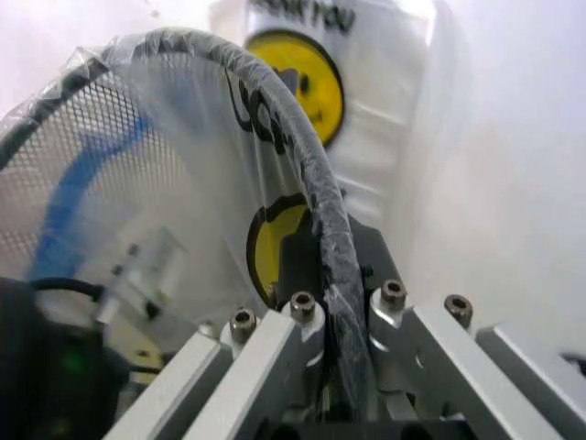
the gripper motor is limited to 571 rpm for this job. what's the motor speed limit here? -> the gripper motor is limited to 571 rpm.
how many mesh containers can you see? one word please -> one
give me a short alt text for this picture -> a metal gripper at the rim of a dark mesh bin lined with a see-through plastic bag that has a yellow smiley on it.
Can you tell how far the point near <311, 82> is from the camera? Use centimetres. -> 35.9 cm
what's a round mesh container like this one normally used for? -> holding trash or waste paper
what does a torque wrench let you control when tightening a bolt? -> how much turning force is applied
